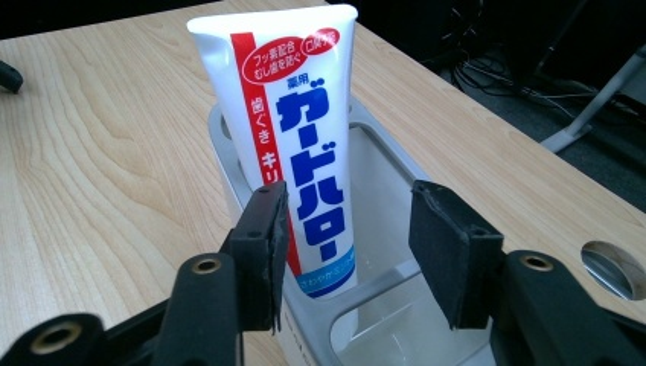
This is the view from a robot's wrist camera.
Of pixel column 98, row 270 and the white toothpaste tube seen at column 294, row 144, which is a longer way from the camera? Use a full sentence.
Of pixel column 98, row 270 and the white toothpaste tube seen at column 294, row 144, the more distant from the viewpoint is pixel column 98, row 270.

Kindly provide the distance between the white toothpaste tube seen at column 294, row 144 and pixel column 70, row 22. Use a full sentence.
The real-world distance between the white toothpaste tube seen at column 294, row 144 and pixel column 70, row 22 is approximately 112.6 cm.

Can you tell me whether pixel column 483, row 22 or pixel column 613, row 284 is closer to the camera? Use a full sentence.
In the depth comparison of pixel column 483, row 22 and pixel column 613, row 284, the closer one is pixel column 613, row 284.

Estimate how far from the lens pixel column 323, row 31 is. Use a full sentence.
The distance between the lens and pixel column 323, row 31 is 11.2 cm.

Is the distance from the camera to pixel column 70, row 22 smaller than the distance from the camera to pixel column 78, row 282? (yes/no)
no

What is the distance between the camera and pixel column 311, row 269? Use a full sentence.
Measured from the camera, pixel column 311, row 269 is 13.5 cm away.

